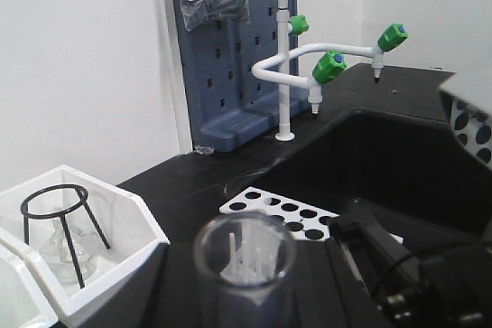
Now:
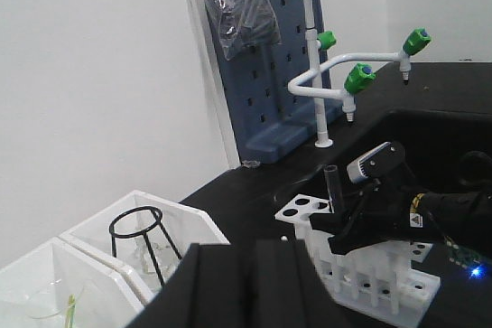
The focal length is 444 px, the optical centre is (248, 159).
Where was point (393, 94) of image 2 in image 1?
[361, 94]
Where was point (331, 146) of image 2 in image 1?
[292, 140]
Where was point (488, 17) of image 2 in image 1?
[464, 26]
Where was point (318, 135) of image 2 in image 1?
[279, 127]
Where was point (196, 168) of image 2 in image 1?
[142, 148]
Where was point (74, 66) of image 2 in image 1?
[2, 11]
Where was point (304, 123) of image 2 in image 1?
[266, 113]
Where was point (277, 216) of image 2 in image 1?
[222, 209]
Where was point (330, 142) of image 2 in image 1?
[292, 136]
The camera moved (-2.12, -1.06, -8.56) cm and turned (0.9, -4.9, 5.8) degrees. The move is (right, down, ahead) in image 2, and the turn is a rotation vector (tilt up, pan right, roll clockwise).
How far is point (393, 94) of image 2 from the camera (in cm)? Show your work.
In image 1: (361, 94)
Lens distortion: small
Corrected for the turn = (361, 94) rotated by (-0.9, 4.9, -5.8) degrees = (395, 86)
Parallax in y = 86 − 94 = -8 px, too small to triangulate
Depth ≈ 131.2 cm
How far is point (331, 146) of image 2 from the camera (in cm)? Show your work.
In image 1: (292, 140)
Lens distortion: small
Corrected for the turn = (292, 140) rotated by (-0.9, 4.9, -5.8) degrees = (329, 140)
Parallax in y = 140 − 146 = -6 px, too small to triangulate
Depth ≈ 108.1 cm
